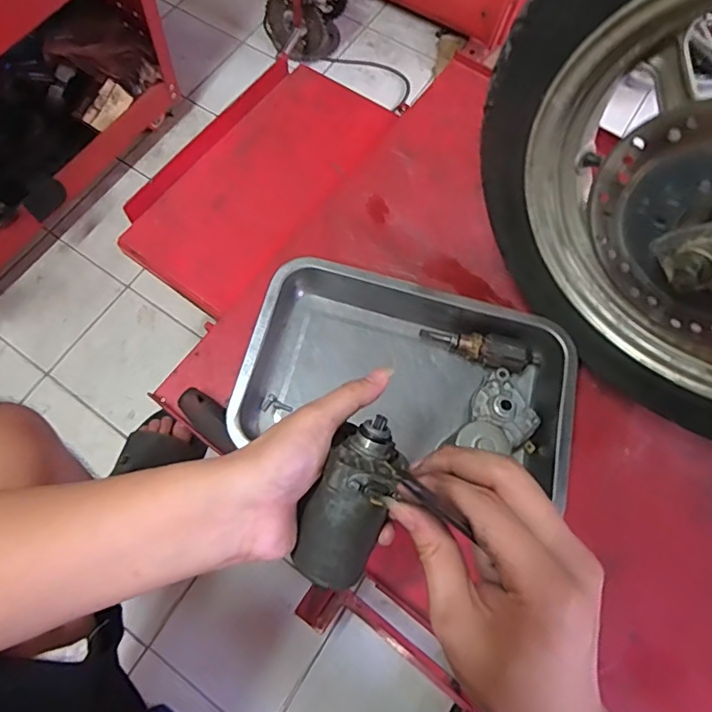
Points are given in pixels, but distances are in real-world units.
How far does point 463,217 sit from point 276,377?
29.6 centimetres

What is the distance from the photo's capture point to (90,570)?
0.927 ft

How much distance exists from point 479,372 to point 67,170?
76.8cm

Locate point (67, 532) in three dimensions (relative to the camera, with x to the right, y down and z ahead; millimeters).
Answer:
(-158, 94, 283)

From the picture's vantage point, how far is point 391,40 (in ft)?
3.72

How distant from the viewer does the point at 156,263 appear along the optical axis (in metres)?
0.59

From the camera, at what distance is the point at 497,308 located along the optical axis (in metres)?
0.56

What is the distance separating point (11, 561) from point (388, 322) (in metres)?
0.40

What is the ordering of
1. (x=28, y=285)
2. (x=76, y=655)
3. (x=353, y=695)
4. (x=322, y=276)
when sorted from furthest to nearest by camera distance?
(x=28, y=285)
(x=353, y=695)
(x=322, y=276)
(x=76, y=655)

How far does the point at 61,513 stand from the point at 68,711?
0.477ft

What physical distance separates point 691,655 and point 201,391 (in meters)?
0.49

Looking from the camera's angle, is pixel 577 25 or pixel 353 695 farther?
pixel 353 695

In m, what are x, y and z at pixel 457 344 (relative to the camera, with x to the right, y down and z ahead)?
(0.100, -0.016, 0.557)

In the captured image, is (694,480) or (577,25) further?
(694,480)

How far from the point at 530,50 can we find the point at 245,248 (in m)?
0.35

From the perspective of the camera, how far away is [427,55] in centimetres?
112.3

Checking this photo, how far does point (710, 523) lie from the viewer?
56.1 cm

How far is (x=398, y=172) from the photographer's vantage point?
0.65 metres

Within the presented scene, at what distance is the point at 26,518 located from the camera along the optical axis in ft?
0.94

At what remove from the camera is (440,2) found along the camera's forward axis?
1.18 m

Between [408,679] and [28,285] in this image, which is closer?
[408,679]

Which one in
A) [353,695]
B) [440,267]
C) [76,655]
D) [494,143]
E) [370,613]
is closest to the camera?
[76,655]

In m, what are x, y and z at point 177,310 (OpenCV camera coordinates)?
(-0.313, -0.083, 0.895)
